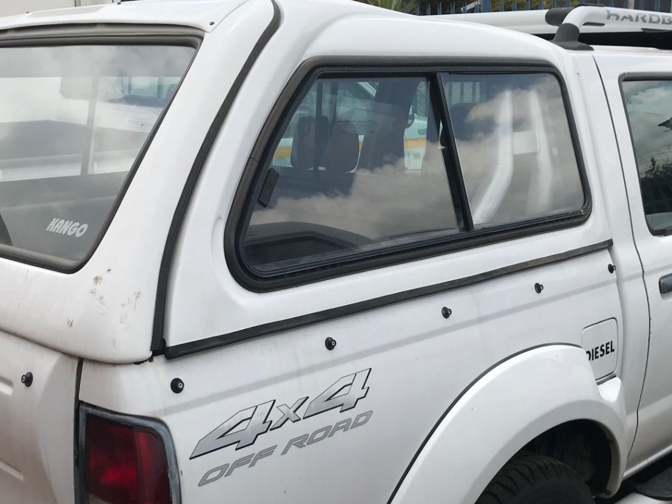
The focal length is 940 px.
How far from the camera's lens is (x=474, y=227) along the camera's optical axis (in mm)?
2438

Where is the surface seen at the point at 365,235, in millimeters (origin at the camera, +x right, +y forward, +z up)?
(68, 2194, 39)

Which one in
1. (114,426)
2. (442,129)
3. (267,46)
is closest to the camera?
(114,426)

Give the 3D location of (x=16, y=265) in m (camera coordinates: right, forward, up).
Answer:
(-0.67, 1.95, -0.03)

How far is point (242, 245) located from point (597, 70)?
154cm

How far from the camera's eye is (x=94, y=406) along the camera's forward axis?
1.72 meters

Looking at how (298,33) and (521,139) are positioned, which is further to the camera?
(521,139)

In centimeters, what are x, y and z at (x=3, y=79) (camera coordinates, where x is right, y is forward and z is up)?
(-93, 262, 49)

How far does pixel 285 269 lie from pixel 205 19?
0.60 meters

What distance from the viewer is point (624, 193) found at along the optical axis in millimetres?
2924

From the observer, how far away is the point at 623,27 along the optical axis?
329 centimetres

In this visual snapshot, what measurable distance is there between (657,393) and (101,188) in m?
1.94

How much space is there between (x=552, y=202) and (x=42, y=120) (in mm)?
1430

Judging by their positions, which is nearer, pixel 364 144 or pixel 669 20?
pixel 364 144

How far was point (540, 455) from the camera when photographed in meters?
2.49

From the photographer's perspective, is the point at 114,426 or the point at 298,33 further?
the point at 298,33

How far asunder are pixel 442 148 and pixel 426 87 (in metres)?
0.16

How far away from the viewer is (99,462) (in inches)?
68.0

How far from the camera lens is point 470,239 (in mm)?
2401

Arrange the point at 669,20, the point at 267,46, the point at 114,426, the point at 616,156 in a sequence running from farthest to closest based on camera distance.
the point at 669,20
the point at 616,156
the point at 267,46
the point at 114,426

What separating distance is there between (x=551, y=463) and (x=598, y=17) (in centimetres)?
154

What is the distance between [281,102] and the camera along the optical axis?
2.00 metres

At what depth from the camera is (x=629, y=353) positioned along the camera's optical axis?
2.83 meters
